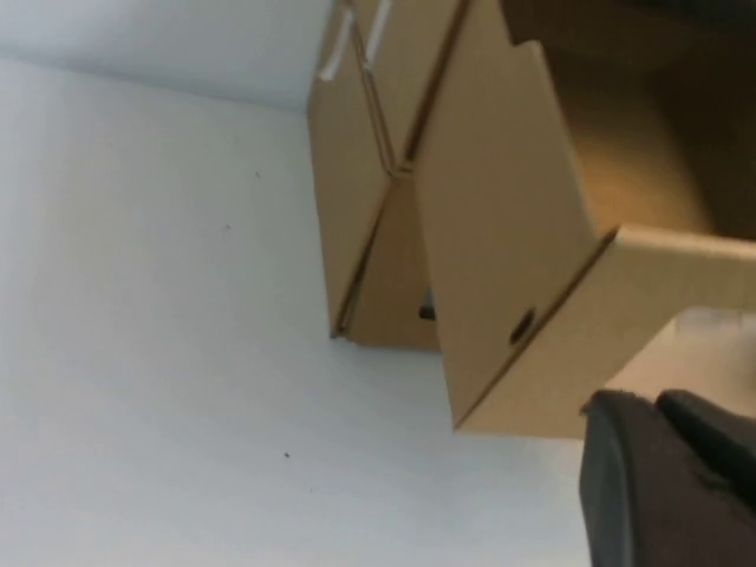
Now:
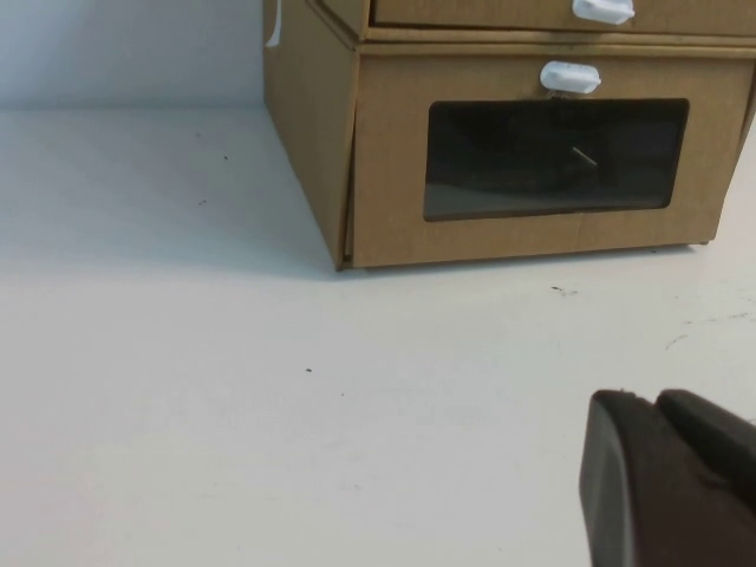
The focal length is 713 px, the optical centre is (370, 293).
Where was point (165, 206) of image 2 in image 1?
[190, 227]
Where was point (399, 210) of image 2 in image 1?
[399, 304]
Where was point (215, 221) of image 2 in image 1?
[232, 255]
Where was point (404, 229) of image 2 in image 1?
[399, 318]
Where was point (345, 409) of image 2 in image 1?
[306, 502]
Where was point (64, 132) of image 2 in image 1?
[108, 111]
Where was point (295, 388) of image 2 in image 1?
[268, 470]
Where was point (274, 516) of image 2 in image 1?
out of view
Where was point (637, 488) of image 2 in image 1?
on the gripper
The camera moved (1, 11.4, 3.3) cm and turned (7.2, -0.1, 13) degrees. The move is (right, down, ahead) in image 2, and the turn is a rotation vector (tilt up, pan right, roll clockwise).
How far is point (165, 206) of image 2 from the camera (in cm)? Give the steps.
Match in image 1: (190, 227)
Lens distortion: small
Without the rotation = (190, 227) rotated by (-7.2, 0.1, -13) degrees = (191, 358)
Shift in y = 358 − 206 = 152 px
Pixels from centre = 358 − 293 = 65 px
Depth = (focal length × move down − pixels from centre × move ahead) ÷ shift = (713 × 11.4 − 65 × 3.3) ÷ 152 = (8128.2 − 214.5) ÷ 152 = 7913.7 ÷ 152 = 52.1 cm
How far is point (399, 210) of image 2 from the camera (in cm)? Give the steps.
Match in image 1: (399, 304)
Lens distortion: small
Without the rotation = (399, 304) rotated by (-7.2, 0.1, -13) degrees = (412, 386)
Shift in y = 386 − 210 = 176 px
Pixels from centre = 386 − 293 = 93 px
Depth = (focal length × move down − pixels from centre × move ahead) ÷ shift = (713 × 11.4 − 93 × 3.3) ÷ 176 = (8128.2 − 306.9) ÷ 176 = 7821.3 ÷ 176 = 44.4 cm
